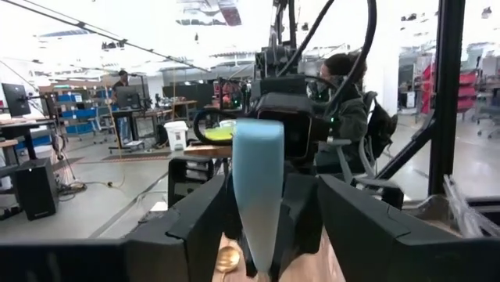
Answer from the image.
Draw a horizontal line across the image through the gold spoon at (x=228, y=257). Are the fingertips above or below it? above
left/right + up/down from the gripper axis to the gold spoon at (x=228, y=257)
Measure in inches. 2.3 inches to the left, then 12.9 inches down
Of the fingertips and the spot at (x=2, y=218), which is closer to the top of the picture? the fingertips
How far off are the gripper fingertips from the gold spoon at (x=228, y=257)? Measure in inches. roughly 17.5 inches
